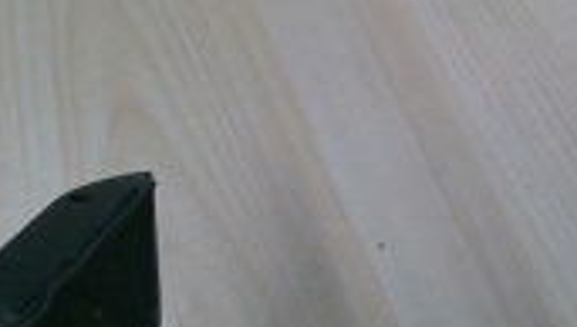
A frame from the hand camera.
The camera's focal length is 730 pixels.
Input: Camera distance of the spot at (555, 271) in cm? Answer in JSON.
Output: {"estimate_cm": 14}
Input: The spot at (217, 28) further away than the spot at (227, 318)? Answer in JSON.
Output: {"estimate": true}
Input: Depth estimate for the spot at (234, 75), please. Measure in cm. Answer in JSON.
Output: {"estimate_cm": 17}
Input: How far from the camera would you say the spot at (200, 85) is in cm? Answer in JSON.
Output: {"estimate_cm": 17}
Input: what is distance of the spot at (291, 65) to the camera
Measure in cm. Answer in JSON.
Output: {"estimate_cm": 17}
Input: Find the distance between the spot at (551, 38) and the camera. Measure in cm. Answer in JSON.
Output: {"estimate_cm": 16}
